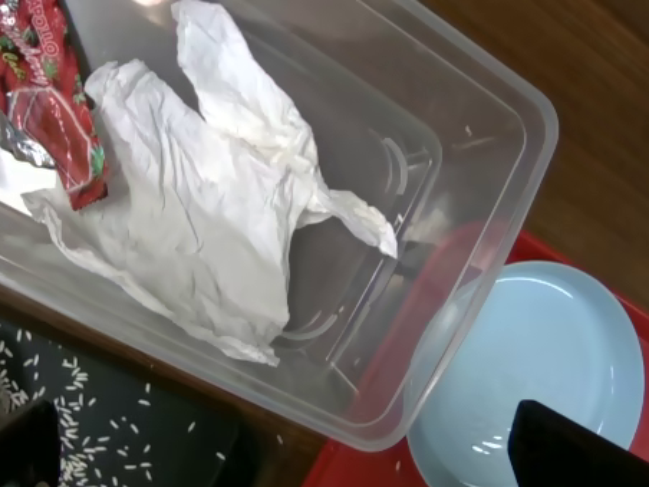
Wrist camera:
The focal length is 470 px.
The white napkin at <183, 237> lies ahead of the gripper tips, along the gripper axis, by 18.0 centimeters.
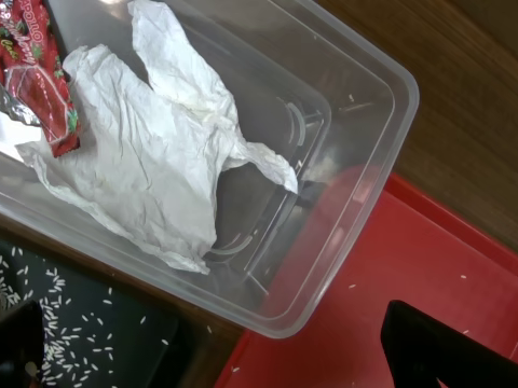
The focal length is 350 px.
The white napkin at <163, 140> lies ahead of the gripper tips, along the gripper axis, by 19.0 centimeters.
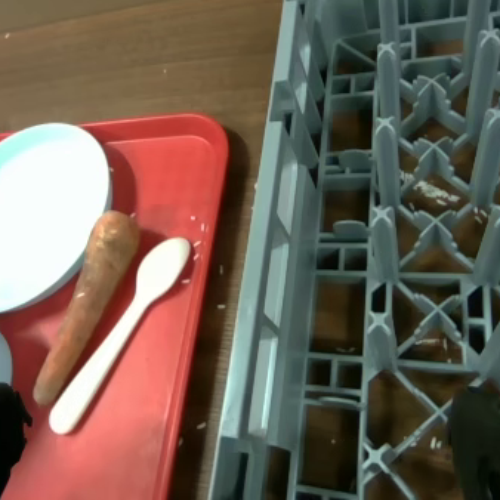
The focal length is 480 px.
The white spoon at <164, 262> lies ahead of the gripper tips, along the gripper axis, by 24.0 centimeters.
